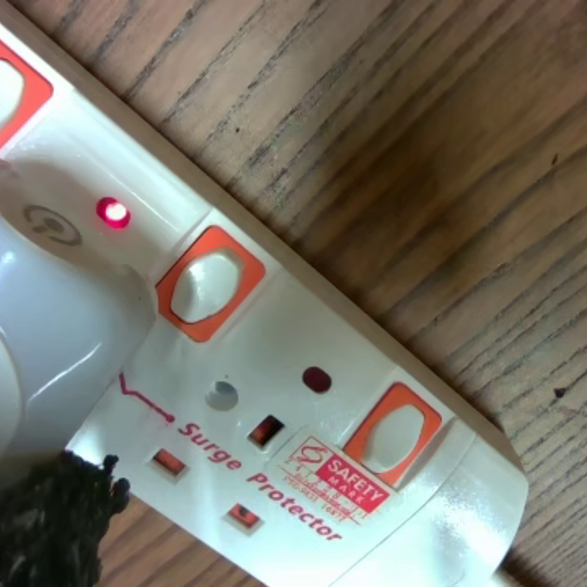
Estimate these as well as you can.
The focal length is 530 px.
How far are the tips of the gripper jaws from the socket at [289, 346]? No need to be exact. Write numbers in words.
three centimetres
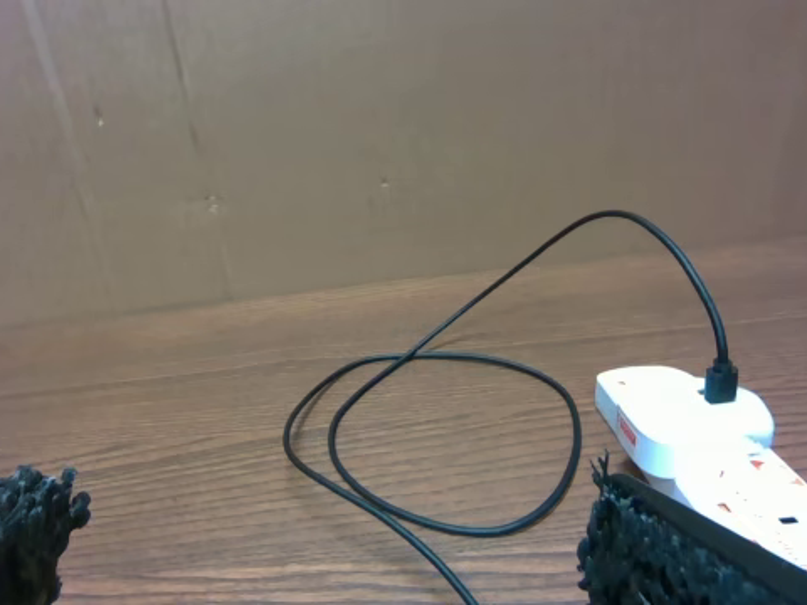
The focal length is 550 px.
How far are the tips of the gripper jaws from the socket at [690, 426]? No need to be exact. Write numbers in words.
twenty-six centimetres
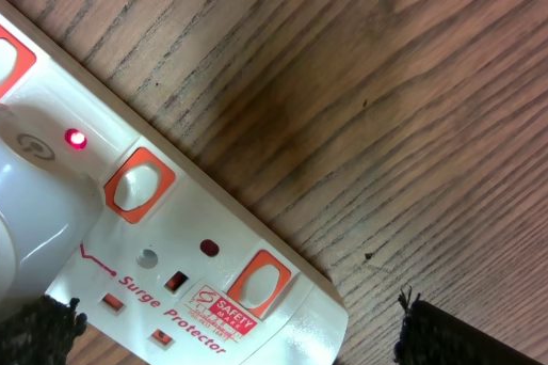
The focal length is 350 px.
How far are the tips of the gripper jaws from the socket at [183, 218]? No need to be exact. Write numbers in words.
four centimetres
